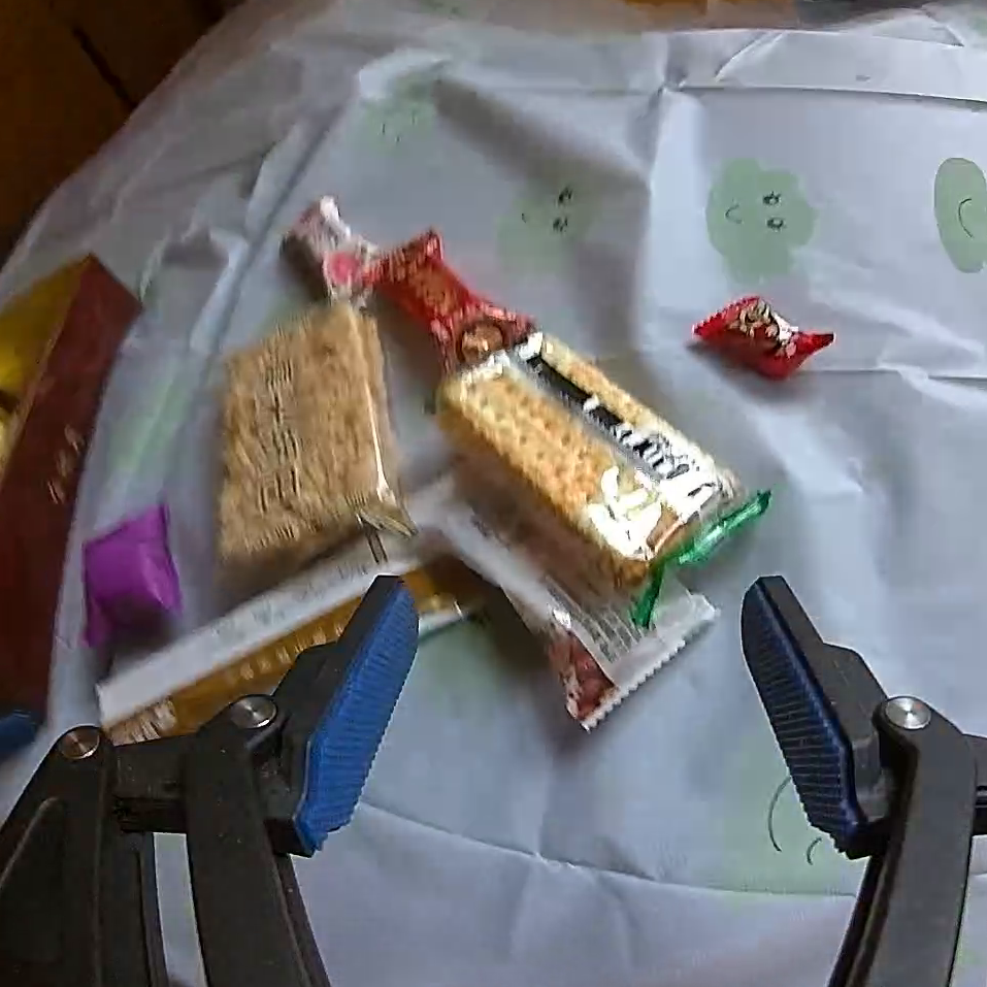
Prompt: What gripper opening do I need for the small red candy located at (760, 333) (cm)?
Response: 2.2

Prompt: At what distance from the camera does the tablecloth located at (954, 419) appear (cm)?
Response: 18.3

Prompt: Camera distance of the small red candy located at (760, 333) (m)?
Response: 0.200

